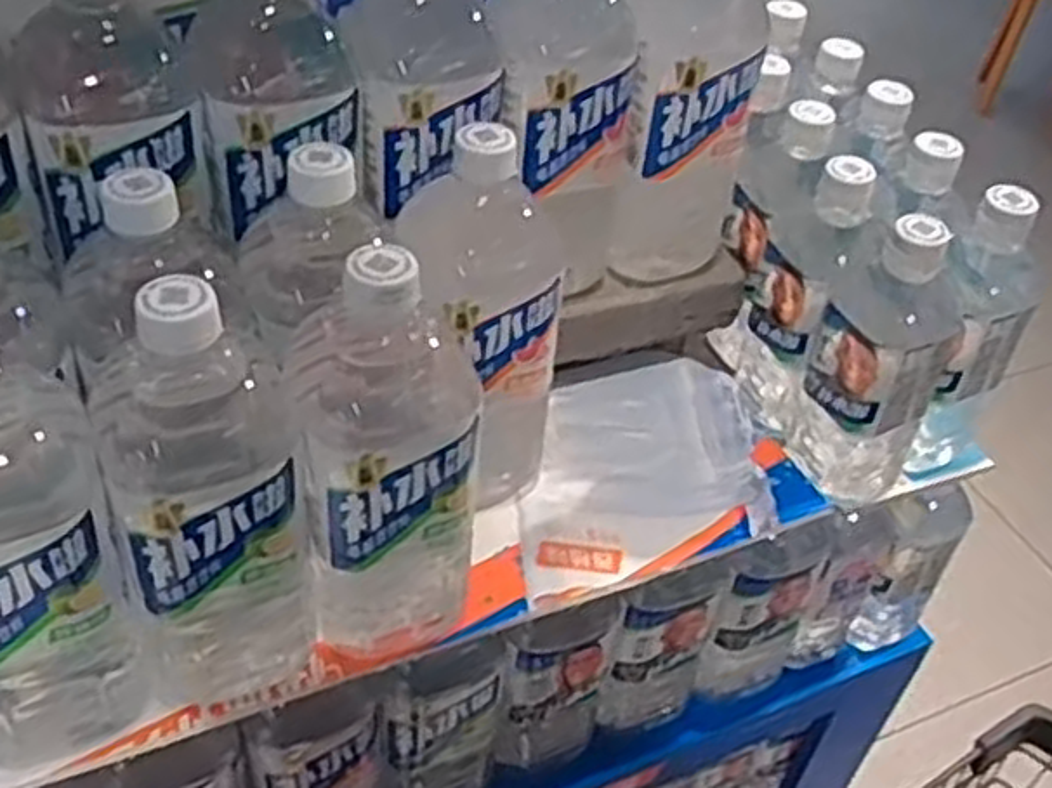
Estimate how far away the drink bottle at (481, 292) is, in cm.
58.2
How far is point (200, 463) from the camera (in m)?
0.445
